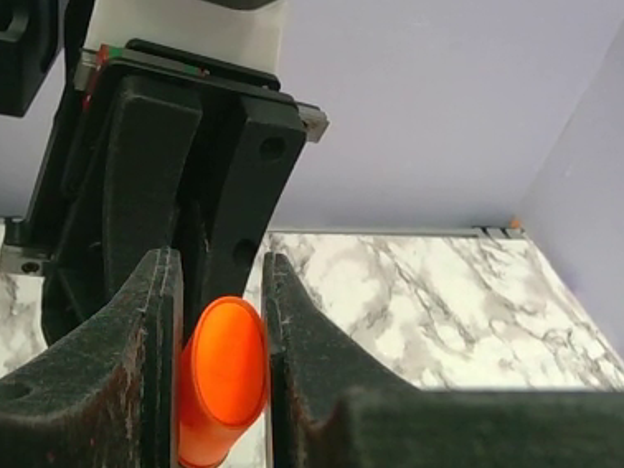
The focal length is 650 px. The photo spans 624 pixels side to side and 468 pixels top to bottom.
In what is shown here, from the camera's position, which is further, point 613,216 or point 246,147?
point 613,216

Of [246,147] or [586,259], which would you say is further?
[586,259]

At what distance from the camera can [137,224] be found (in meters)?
0.171

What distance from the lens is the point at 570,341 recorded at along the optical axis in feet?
2.272

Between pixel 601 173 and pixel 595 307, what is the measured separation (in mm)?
153

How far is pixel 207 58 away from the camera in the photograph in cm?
17.5

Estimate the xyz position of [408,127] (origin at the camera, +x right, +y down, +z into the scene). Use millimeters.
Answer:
(119, -134, 818)

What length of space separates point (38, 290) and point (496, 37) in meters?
0.572

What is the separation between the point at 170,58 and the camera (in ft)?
0.559

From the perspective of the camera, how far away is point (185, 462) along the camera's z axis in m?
0.124

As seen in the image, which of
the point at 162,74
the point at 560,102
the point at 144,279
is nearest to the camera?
the point at 144,279

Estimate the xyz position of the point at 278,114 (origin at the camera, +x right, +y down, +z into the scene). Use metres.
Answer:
(-0.010, -0.033, 0.177)

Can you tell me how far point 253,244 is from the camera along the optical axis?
19.1cm

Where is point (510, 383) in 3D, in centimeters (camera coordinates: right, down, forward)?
(18.4, 13.8, 63.6)

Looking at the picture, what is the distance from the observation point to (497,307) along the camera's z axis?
2.306 feet

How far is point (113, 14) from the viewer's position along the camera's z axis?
163mm

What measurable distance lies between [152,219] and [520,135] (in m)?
0.790

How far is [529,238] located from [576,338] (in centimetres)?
15.6

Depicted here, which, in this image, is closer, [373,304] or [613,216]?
[373,304]

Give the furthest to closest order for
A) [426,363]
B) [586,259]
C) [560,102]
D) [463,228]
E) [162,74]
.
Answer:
1. [463,228]
2. [560,102]
3. [586,259]
4. [426,363]
5. [162,74]

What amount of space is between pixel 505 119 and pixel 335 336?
816 mm

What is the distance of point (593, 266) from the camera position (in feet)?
2.594

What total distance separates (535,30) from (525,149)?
0.187m
